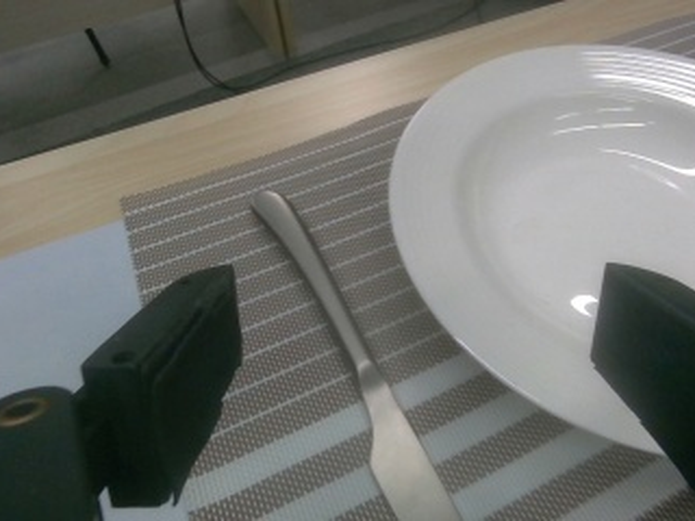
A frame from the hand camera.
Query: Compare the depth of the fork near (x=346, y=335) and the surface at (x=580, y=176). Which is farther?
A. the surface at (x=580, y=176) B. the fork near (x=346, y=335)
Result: A. the surface at (x=580, y=176)
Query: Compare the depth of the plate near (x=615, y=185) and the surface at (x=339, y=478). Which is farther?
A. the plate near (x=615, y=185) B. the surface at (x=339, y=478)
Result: A. the plate near (x=615, y=185)
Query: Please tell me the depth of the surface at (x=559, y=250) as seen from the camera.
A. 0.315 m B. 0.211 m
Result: B. 0.211 m
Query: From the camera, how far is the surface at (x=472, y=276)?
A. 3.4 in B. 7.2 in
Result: B. 7.2 in
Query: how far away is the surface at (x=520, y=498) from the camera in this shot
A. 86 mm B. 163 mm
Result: B. 163 mm
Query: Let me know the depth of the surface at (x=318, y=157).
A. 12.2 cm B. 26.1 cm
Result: B. 26.1 cm
